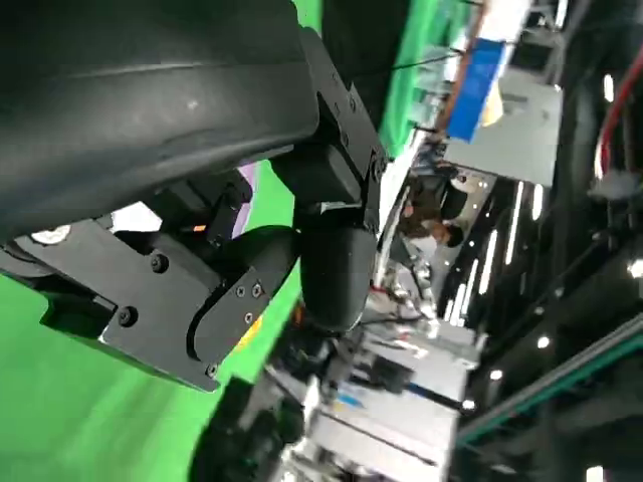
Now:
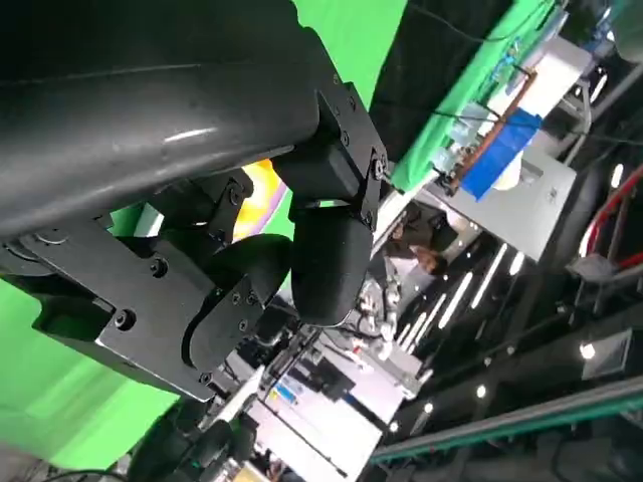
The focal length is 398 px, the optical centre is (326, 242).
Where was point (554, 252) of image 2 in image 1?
[570, 183]
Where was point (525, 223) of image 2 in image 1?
[526, 153]
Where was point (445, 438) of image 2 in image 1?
[522, 399]
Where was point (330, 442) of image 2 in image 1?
[408, 436]
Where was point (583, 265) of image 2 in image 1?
[603, 186]
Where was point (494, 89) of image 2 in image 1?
[450, 29]
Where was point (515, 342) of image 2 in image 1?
[562, 282]
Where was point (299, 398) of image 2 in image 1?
[364, 401]
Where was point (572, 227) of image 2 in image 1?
[580, 154]
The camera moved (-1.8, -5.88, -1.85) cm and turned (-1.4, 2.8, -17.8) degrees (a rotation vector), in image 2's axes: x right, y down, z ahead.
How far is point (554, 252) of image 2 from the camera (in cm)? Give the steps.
Same point in image 1: (570, 183)
Lens distortion: small
Corrected for the turn = (570, 183) rotated by (1.4, -2.8, 17.8) degrees = (552, 248)
Disparity in y = 248 - 252 = -4 px, too small to triangulate
Estimated depth ≈ 492.1 cm
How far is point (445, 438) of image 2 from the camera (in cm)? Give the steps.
Same point in image 1: (522, 399)
Lens distortion: small
Corrected for the turn = (522, 399) rotated by (1.4, -2.8, 17.8) degrees = (443, 433)
Disparity in y = 433 - 438 = -5 px, too small to triangulate
Estimated depth ≈ 403.3 cm
